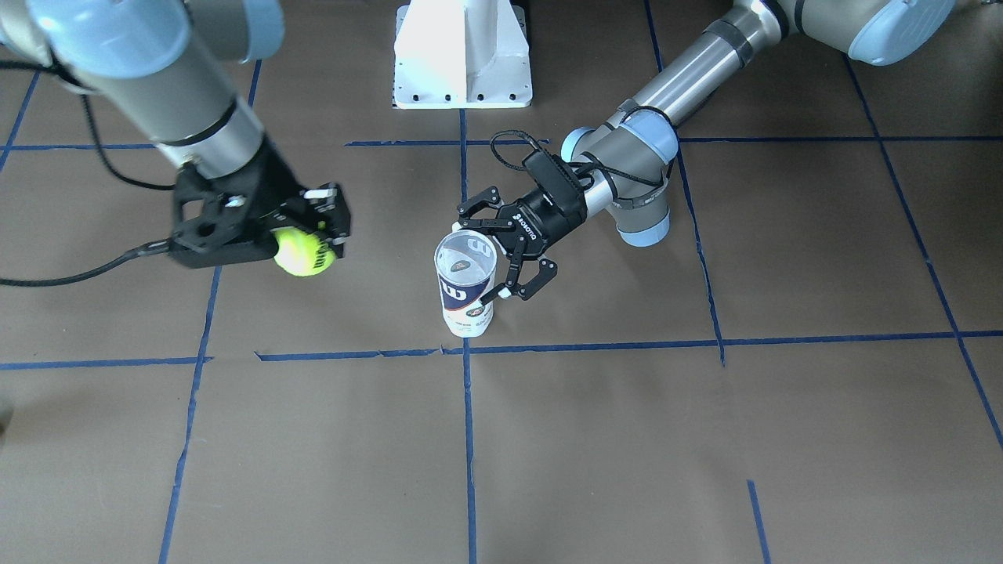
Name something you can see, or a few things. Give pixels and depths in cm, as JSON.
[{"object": "clear tennis ball can", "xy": [466, 260], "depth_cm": 75.6}, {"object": "yellow tennis ball", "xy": [300, 253], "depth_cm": 56.9}, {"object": "white pedestal column base", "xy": [472, 54], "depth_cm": 99.1}]
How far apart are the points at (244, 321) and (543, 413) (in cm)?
47.9
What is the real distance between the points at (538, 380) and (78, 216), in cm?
80.5
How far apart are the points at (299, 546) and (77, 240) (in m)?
0.620
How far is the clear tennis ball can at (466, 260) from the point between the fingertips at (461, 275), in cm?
6.8
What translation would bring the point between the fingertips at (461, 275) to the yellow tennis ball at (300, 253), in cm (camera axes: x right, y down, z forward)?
-15.9, -2.1, -12.2
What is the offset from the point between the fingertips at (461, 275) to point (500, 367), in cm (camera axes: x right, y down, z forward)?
4.9, 13.8, 13.0
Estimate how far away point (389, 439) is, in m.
0.779
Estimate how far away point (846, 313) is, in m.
0.887
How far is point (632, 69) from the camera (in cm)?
109.0
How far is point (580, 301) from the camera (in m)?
0.879
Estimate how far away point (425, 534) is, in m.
0.724
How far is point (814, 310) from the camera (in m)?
0.888
